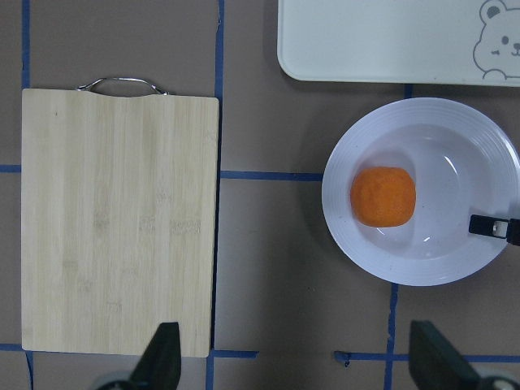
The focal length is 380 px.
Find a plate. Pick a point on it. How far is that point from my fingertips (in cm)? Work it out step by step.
Where the fingertips would meet: at (291, 331), depth ≈ 16.0 cm
Plate: at (454, 162), depth ≈ 48.0 cm
Forward = object depth − fingertip depth = 48.0 − 16.0 = 32.0 cm
Right of the fingertips ≈ 23.2 cm
Down from the fingertips ≈ -9.9 cm
Straight-line distance = √(forward² + right² + down²) = √(32.0² + 23.2² + (-9.9)²) = 40.7 cm
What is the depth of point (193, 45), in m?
0.467
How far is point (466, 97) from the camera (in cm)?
48.0
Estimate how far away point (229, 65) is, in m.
0.470
